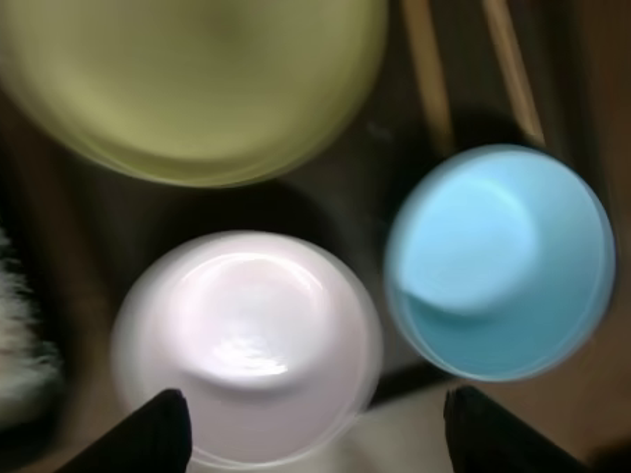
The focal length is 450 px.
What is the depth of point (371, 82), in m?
0.26
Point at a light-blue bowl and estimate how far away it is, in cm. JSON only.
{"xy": [499, 266], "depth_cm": 28.0}
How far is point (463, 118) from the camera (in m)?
0.27
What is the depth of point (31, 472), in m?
0.26
